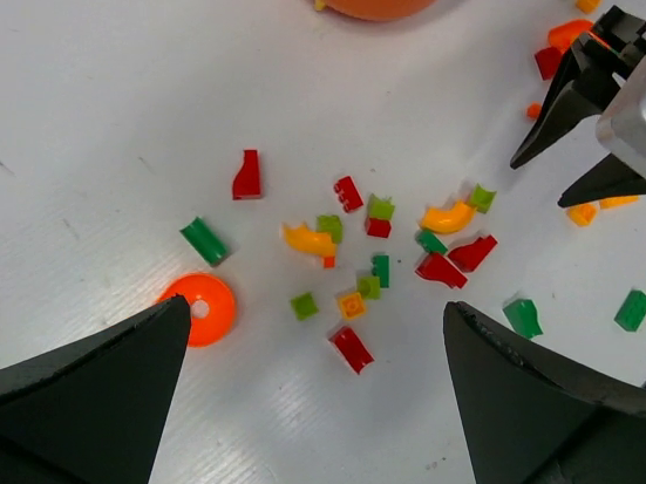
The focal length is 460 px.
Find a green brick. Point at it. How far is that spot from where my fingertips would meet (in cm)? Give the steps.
Where the fingertips would meet: pixel (315, 308), depth ~ 14.9 cm
Green brick: pixel (631, 315), depth ~ 37.5 cm
Ahead = object depth - fingertip depth = 37.5 - 14.9 = 22.6 cm
Right of the fingertips ~ 25.1 cm
Down from the fingertips ~ 3.3 cm
Distance = sqrt(ahead**2 + right**2 + down**2) = sqrt(22.6**2 + 25.1**2 + 3.3**2) = 33.9 cm
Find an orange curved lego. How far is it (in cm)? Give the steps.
Location: (437, 220)
Edges: (421, 225), (474, 212)
Size in pixels = sqrt((474 - 421)**2 + (225 - 212)**2) = 55 px
True size ~ 4.0 cm
Depth = focal length * true size / size in pixels = 460 * 4.0 / 55 = 33.5 cm
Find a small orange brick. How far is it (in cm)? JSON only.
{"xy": [582, 215], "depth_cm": 37.3}
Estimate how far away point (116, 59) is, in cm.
31.6
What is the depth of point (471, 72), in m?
0.374
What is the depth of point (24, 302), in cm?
29.0
